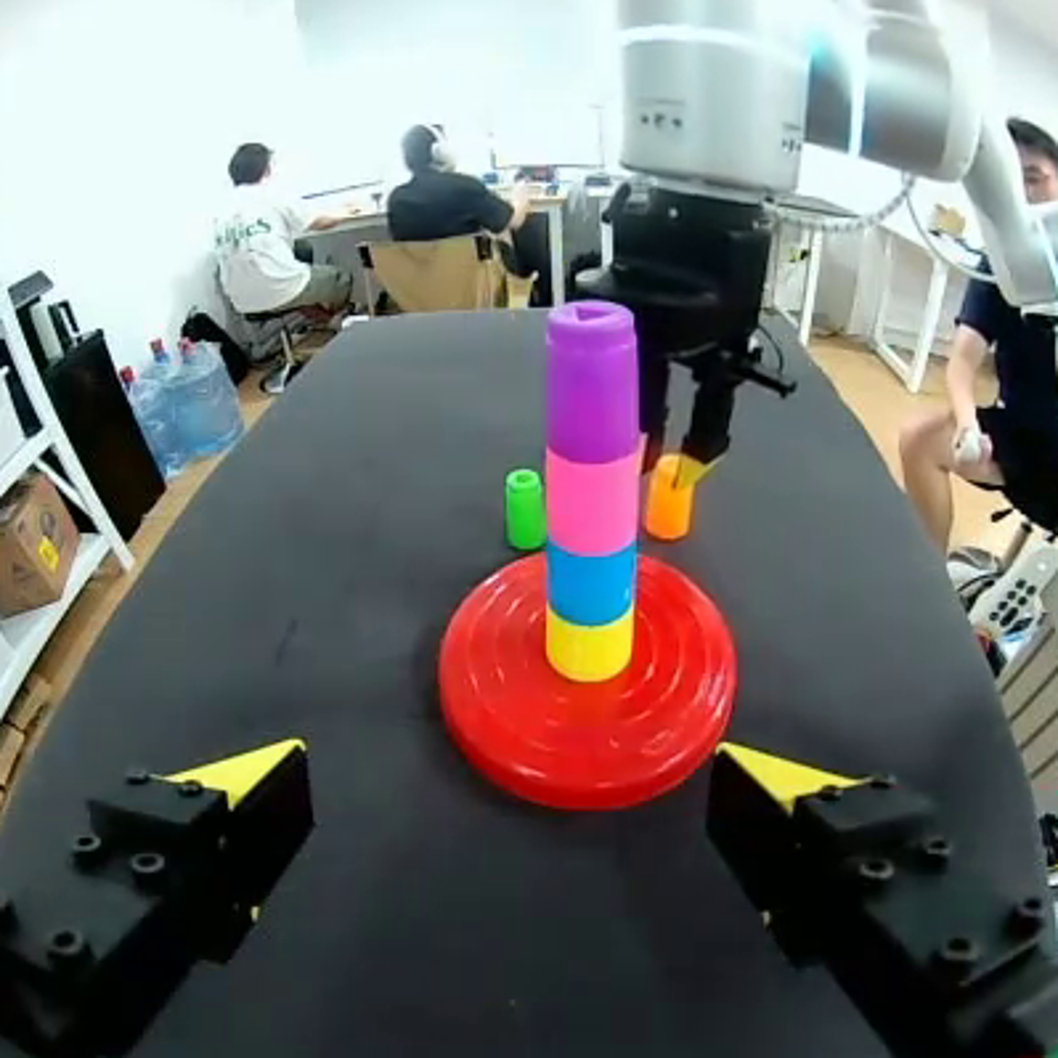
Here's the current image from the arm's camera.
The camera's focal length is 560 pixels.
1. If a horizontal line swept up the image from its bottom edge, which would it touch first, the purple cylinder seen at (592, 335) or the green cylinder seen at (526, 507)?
The green cylinder
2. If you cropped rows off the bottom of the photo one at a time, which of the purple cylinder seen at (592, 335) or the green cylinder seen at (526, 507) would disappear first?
The green cylinder
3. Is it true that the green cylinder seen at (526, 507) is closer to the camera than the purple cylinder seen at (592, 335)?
No
